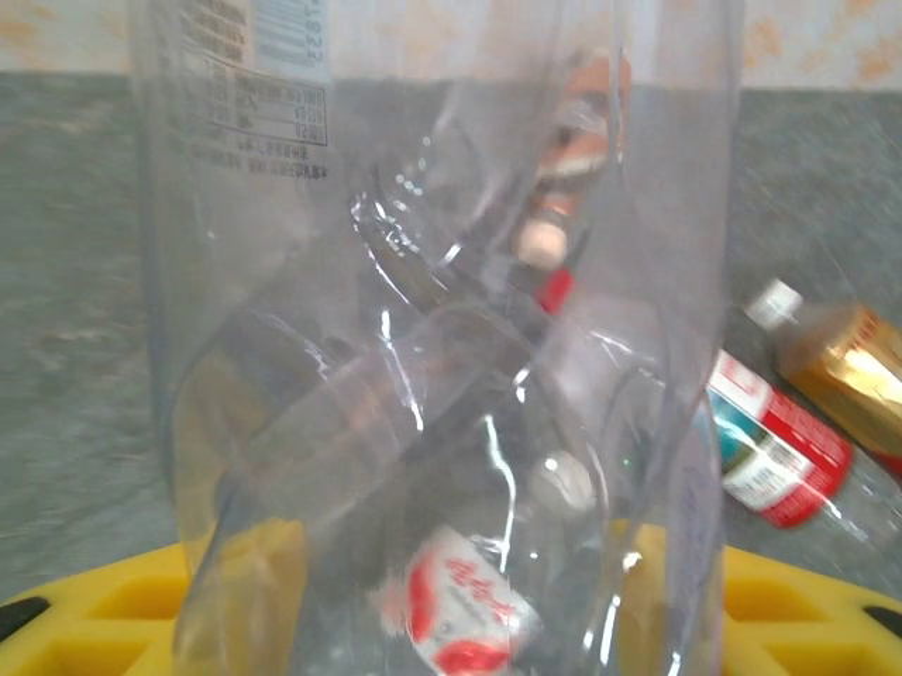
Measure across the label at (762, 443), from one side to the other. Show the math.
True size: about 6.2 cm
Edge pixels: (727, 492), (793, 402)
Apparent size = sqrt((793 - 727)^2 + (492 - 402)^2) = 112 px
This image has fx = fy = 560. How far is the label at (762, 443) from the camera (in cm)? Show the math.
Distance from the camera = focal length * true size / apparent size = 560 * 6.2 / 112 = 31.0 cm
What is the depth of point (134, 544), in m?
0.284
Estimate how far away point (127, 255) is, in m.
0.351
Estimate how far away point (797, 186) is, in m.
0.461
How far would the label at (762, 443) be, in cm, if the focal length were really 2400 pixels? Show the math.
Distance from the camera = focal length * true size / apparent size = 2400 * 6.2 / 112 = 132.9 cm
